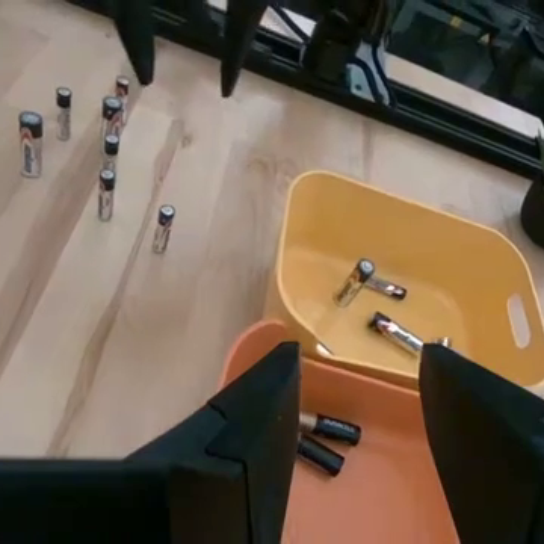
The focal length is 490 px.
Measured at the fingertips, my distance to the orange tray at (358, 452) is 233mm.
